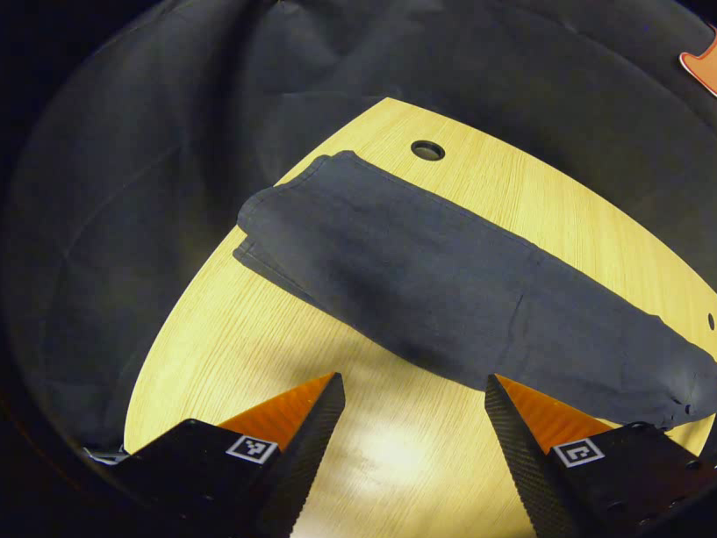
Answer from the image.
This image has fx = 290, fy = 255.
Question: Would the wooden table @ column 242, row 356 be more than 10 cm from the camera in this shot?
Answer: Yep

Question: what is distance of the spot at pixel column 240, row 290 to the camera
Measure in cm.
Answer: Around 25.9 cm

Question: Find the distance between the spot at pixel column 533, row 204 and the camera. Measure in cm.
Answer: Around 34.4 cm

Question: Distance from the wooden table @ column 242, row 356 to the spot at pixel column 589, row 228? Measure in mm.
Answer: Around 513 mm

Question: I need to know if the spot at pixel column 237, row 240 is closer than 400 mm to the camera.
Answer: Yep

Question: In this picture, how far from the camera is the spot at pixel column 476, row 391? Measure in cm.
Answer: Around 22.0 cm

